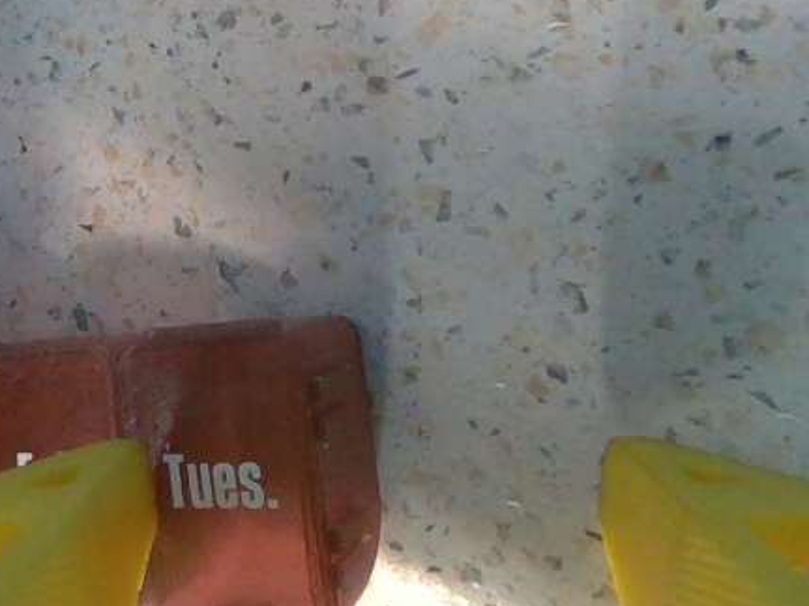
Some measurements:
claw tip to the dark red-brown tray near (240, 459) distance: 18 millimetres
